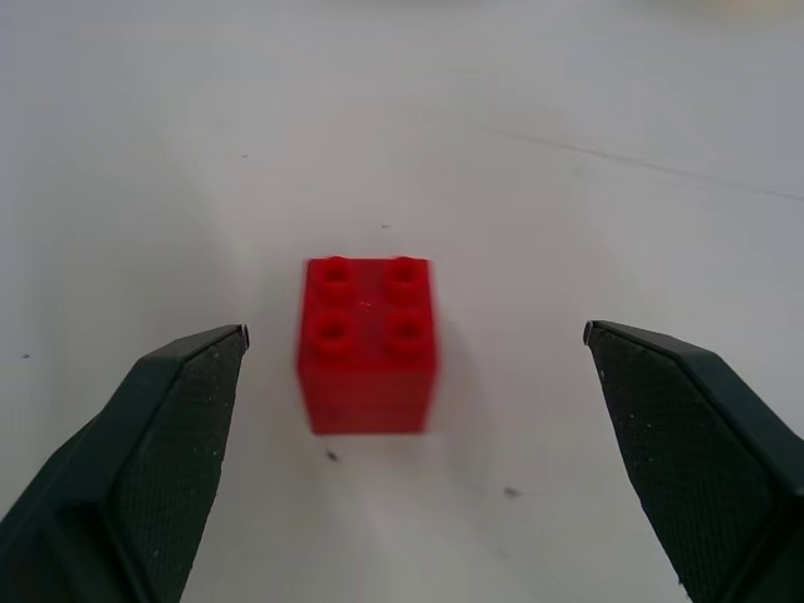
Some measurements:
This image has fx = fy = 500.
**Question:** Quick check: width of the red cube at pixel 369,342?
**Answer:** Best guess: 31 millimeters.

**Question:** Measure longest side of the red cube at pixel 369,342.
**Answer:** 47 millimeters end to end.

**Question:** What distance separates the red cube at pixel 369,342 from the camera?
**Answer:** The depth is 113 millimeters.

